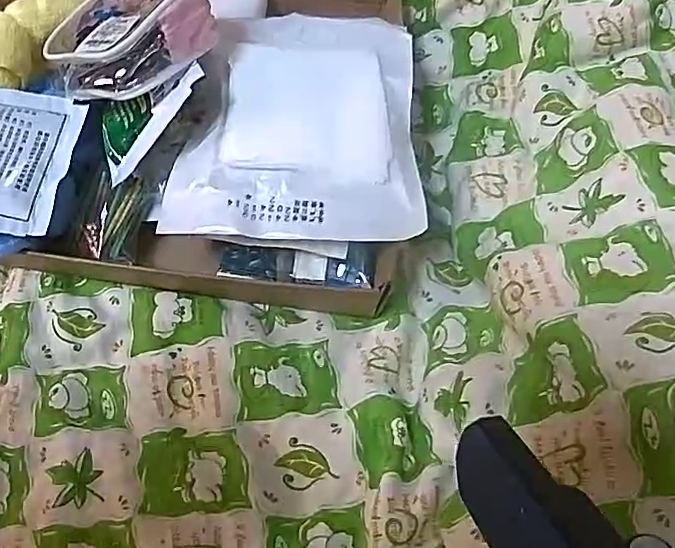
What is the depth value of the surface at (244,424)? Use cm. Roughly is fine. Reply in plain English. Answer: Maybe 25 cm.
What is the depth value of the surface at (470,122)? Use cm. Roughly is fine. Reply in plain English. Answer: Maybe 33 cm.
What is the depth value of the surface at (465,42)? Use cm. Roughly is fine. Reply in plain English. Answer: Maybe 36 cm.
What is the depth value of the surface at (427,293)? Use cm. Roughly is fine. Reply in plain English. Answer: Maybe 28 cm.
What is the depth value of the surface at (384,173)? Use cm. Roughly is fine. Reply in plain English. Answer: Maybe 27 cm.
